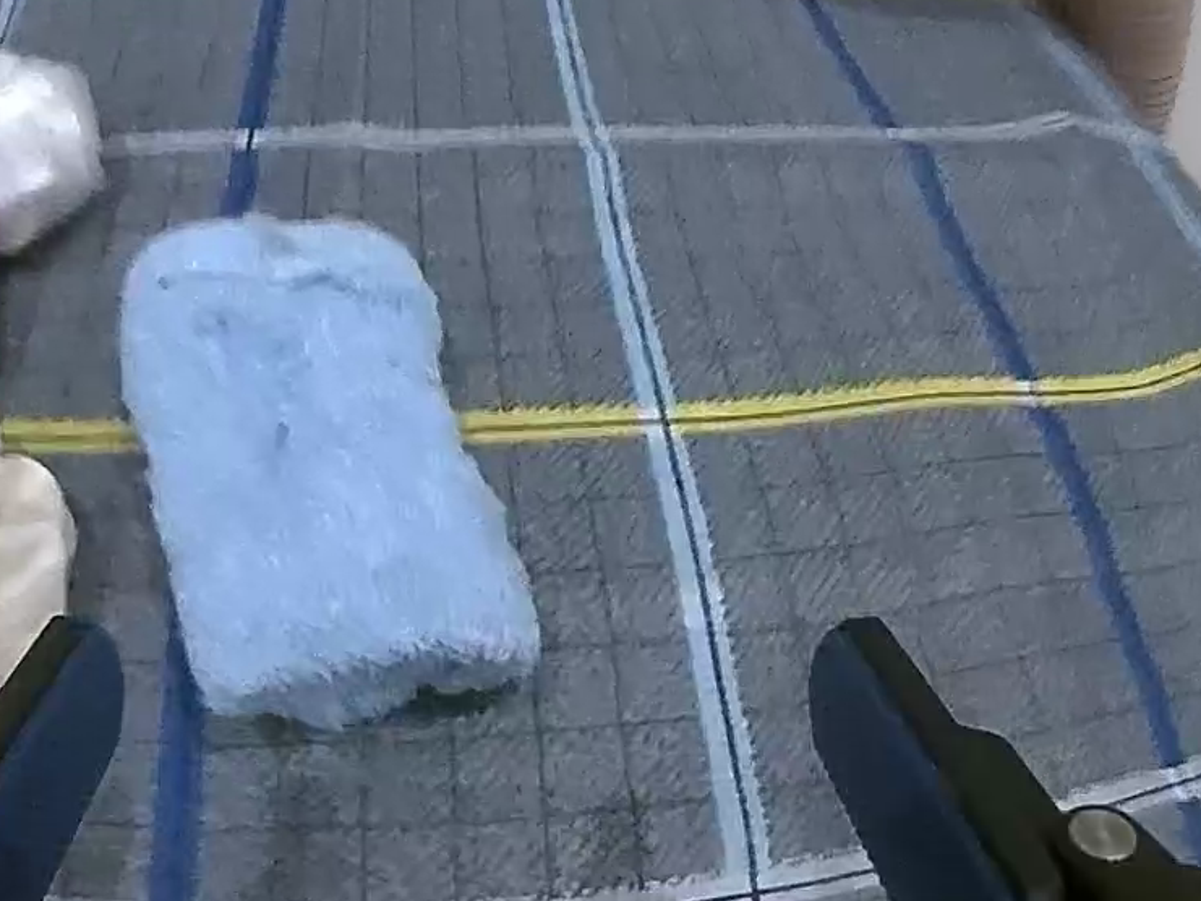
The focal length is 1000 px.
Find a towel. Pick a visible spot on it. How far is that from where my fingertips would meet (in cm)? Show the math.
Where the fingertips would meet: at (474, 635), depth ≈ 12.9 cm
Towel: at (341, 564), depth ≈ 16.6 cm
Forward = object depth − fingertip depth = 16.6 − 12.9 = 3.7 cm
Right of the fingertips ≈ -2.2 cm
Down from the fingertips ≈ -0.2 cm
Distance = √(forward² + right² + down²) = √(3.7² + (-2.2)² + (-0.2)²) = 4.3 cm
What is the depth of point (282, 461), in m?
0.180
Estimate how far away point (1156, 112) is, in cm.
37.2
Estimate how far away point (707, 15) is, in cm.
35.0
